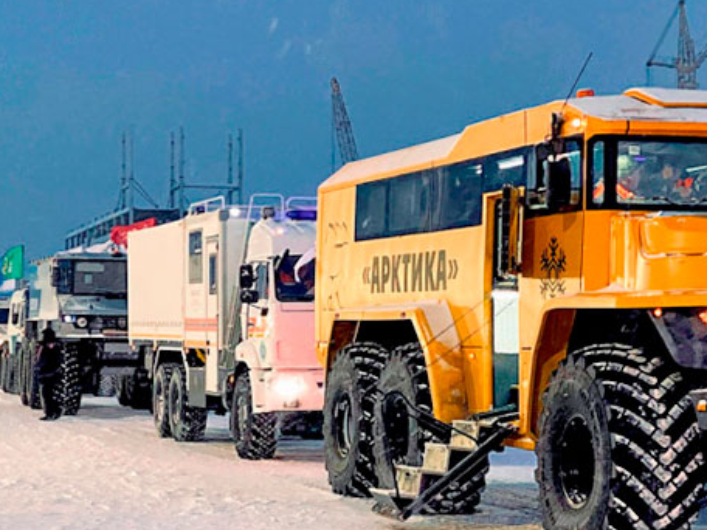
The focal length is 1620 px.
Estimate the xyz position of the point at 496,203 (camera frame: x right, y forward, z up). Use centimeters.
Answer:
(113, 1276, 48)

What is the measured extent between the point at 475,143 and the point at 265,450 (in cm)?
795

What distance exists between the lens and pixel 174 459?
2066 cm

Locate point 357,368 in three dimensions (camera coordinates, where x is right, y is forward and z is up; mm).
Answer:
(39, 16125, -1022)

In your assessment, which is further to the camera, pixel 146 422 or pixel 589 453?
pixel 146 422

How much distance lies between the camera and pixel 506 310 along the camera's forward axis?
13210mm

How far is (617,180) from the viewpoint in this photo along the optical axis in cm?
1193

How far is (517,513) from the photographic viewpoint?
1487cm

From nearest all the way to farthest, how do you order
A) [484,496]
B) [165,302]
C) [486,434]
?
1. [486,434]
2. [484,496]
3. [165,302]

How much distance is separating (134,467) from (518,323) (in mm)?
7811

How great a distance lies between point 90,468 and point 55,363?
11249 millimetres

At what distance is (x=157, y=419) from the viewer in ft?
83.4

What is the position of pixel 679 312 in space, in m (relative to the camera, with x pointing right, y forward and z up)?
(2.15, 10.63, -0.31)

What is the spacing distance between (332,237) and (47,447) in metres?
7.11

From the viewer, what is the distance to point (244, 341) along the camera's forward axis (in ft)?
68.5

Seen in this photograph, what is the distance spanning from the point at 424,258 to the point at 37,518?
407cm

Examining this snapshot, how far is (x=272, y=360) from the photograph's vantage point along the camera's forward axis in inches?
780

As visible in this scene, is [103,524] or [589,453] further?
[103,524]

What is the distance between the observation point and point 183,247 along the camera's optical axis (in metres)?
24.3

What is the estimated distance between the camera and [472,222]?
45.0 ft

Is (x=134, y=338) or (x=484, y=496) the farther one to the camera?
(x=134, y=338)

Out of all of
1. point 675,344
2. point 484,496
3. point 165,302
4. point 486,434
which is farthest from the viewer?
point 165,302

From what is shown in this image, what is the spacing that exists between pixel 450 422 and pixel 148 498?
11.7 ft
